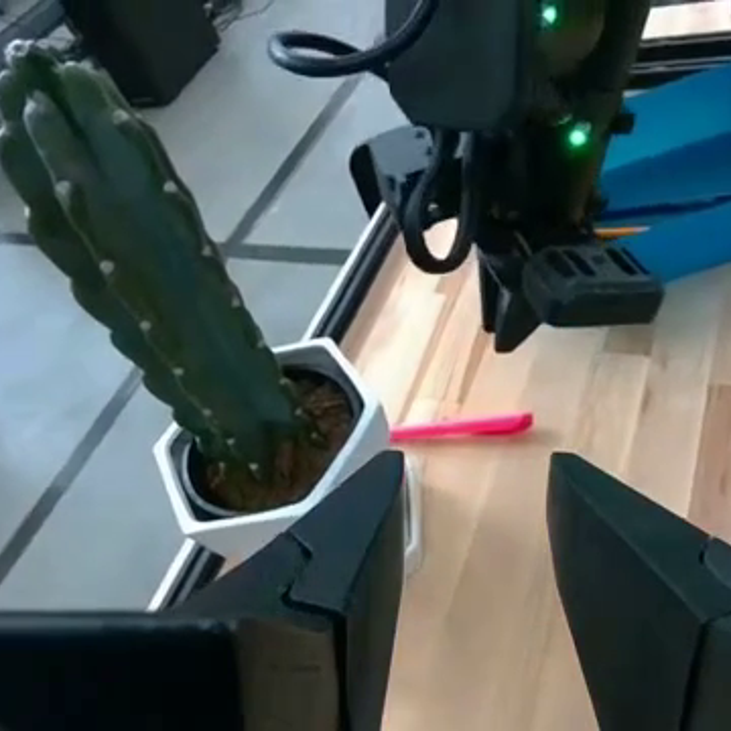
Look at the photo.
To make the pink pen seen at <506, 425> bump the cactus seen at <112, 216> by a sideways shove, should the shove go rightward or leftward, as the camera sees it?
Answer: leftward
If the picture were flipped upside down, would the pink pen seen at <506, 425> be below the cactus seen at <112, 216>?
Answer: no
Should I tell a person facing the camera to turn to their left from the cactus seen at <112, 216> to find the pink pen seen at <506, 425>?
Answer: yes
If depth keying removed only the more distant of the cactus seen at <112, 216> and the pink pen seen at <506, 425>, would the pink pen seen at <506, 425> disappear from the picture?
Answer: yes
